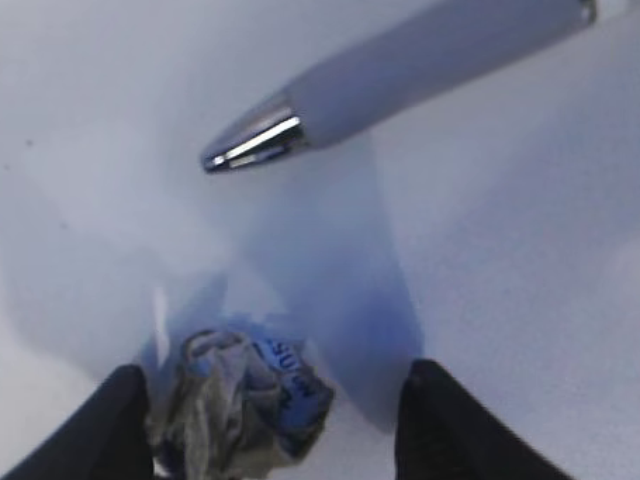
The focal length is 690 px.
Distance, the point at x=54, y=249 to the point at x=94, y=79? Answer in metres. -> ~0.030 m.
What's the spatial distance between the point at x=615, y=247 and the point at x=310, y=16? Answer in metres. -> ~0.060 m.
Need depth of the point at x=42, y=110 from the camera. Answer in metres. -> ~0.103 m.
